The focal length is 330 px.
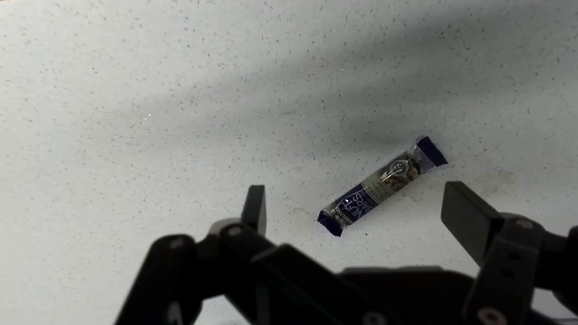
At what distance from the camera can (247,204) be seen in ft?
0.46

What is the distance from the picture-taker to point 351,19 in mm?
308

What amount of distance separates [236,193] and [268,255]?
313mm

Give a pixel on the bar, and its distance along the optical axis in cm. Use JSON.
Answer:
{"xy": [378, 189], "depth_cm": 37.9}

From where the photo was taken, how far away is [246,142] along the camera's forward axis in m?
0.37

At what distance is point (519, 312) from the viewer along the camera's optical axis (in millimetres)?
72

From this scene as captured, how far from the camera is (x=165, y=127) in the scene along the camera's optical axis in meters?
0.36

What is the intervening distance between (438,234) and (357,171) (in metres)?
0.15

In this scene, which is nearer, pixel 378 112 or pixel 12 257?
pixel 378 112

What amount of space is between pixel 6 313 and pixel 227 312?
1.135 ft

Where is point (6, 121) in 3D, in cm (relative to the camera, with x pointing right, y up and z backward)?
(-31.1, 4.6, -36.2)

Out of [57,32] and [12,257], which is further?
[12,257]

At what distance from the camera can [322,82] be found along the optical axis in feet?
1.10

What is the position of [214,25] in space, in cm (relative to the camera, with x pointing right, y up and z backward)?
(-7.2, 13.0, -31.2)

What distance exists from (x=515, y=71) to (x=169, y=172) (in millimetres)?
385

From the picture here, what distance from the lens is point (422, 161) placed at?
0.37m

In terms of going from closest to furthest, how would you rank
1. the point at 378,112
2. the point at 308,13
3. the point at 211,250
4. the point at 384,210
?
the point at 211,250, the point at 308,13, the point at 378,112, the point at 384,210

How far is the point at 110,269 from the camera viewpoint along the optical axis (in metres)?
0.47
